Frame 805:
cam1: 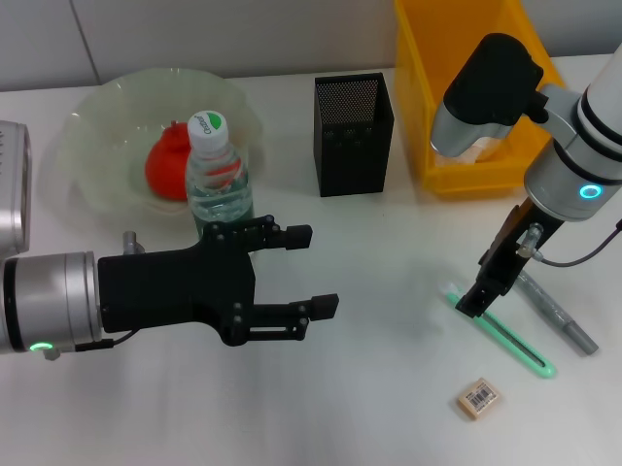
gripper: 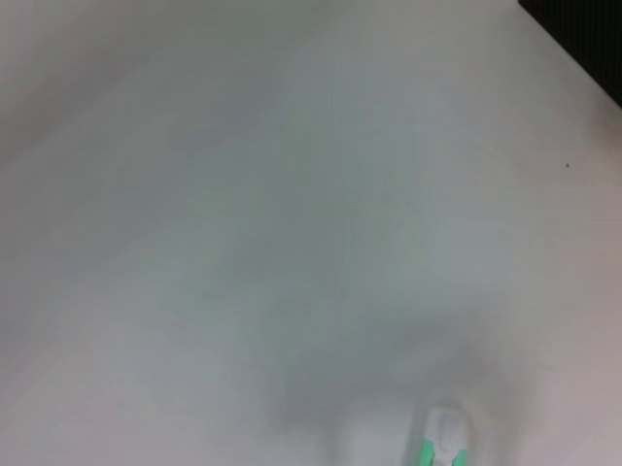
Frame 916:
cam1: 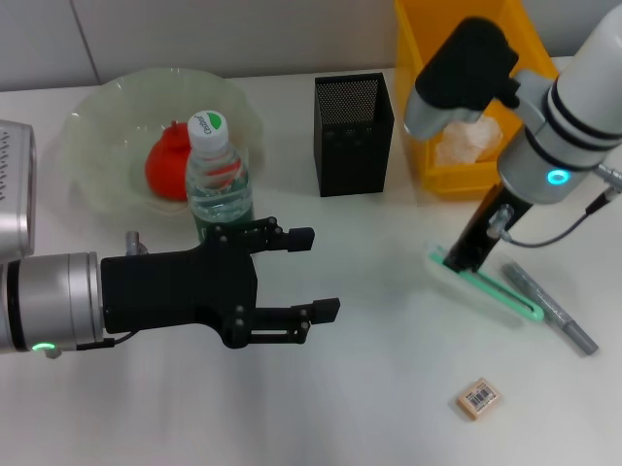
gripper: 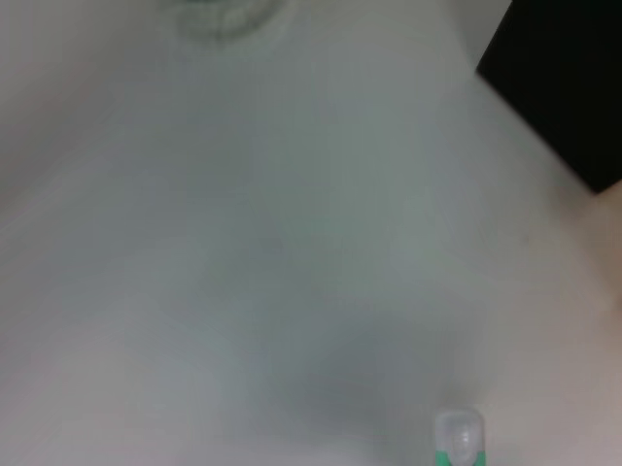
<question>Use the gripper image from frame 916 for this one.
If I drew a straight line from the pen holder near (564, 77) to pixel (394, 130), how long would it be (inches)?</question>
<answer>About 2.7 inches.</answer>
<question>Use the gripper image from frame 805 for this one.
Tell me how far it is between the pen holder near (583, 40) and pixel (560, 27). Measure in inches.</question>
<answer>About 0.4 inches.</answer>
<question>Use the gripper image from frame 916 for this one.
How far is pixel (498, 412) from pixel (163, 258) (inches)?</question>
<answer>About 5.5 inches.</answer>
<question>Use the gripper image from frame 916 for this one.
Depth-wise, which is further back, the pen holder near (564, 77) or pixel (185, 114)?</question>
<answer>Pixel (185, 114).</answer>
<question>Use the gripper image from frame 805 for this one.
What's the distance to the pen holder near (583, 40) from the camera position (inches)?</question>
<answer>About 9.0 inches.</answer>
